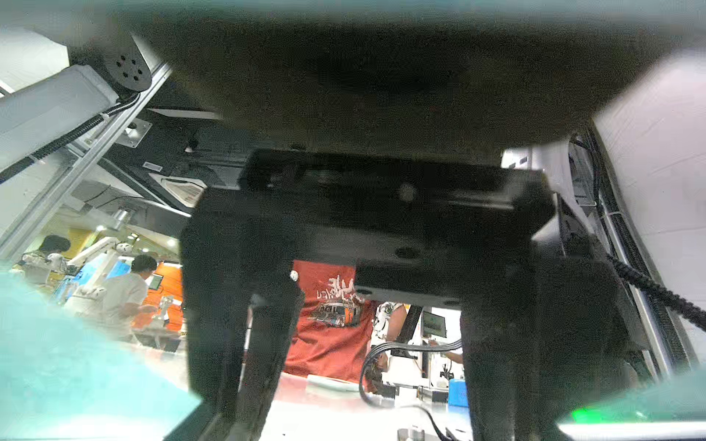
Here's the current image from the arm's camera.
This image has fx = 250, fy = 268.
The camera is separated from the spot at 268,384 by 8.3 cm.
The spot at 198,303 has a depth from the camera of 6.6 cm.
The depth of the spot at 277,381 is 8.8 cm.
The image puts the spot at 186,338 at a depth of 6.7 cm.
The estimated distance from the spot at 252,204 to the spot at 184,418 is 5.0 cm.
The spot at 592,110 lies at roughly 4.8 cm from the camera.
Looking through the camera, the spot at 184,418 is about 5.9 cm away.
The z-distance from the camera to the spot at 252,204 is 6.4 cm.
